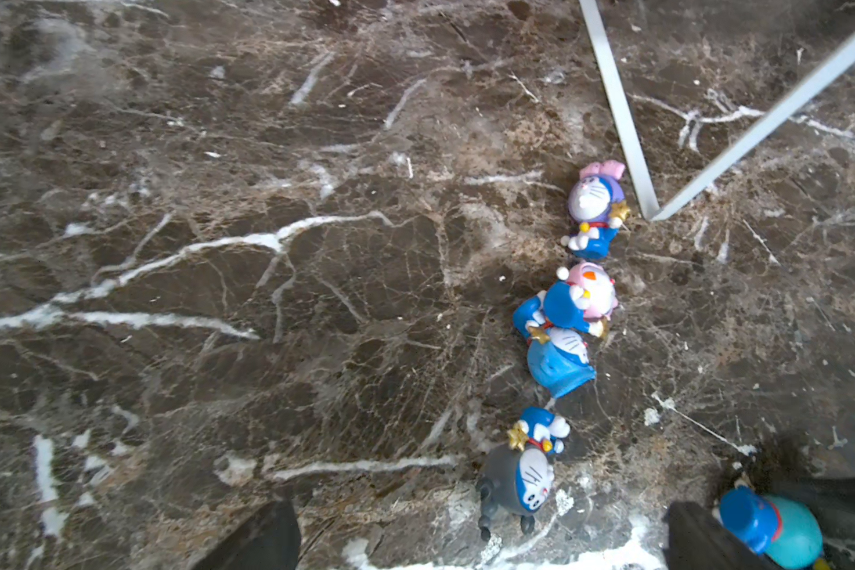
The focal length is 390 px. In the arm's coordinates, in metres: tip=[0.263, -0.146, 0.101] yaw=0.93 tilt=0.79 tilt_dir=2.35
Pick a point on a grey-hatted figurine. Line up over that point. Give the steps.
Grey-hatted figurine: pixel (520, 475)
Spot straight below the gripper: (450, 477)
Gap right in the picture ≈ 0.027 m
Gap up in the picture ≈ 0.003 m
Picture right, in the arm's axes = (cos(yaw), sin(yaw)) = (cos(0.93), sin(0.93)) = (0.598, 0.802)
Picture up, in the arm's axes = (-sin(yaw), cos(yaw)) = (-0.802, 0.598)
Move = gap right · picture right + gap up · picture up = 0.027 · (0.598, 0.802) + 0.003 · (-0.802, 0.598) = (0.014, 0.023) m
Goal = tip + move = (0.263, -0.146) + (0.014, 0.023) = (0.277, -0.123) m
Distance to move = √(0.014² + 0.023²) = 0.027 m
Already lined up (within 0.02 m)? 0.027 ≥ 0.02, so no
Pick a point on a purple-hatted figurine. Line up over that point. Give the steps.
Purple-hatted figurine: pixel (592, 205)
Spot straight below the gripper: (450, 477)
Gap right in the picture ≈ 0.072 m
Gap up in the picture ≈ 0.126 m
Picture right, in the arm's axes = (cos(yaw), sin(yaw)) = (cos(0.93), sin(0.93)) = (0.598, 0.802)
Picture up, in the arm's axes = (-sin(yaw), cos(yaw)) = (-0.802, 0.598)
Move = gap right · picture right + gap up · picture up = 0.072 · (0.598, 0.802) + 0.126 · (-0.802, 0.598) = (-0.058, 0.133) m
Goal = tip + move = (0.263, -0.146) + (-0.058, 0.133) = (0.205, -0.013) m
Distance to move = √((-0.058)² + 0.133²) = 0.145 m
Already lined up (within 0.02 m)? 0.145 ≥ 0.02, so no
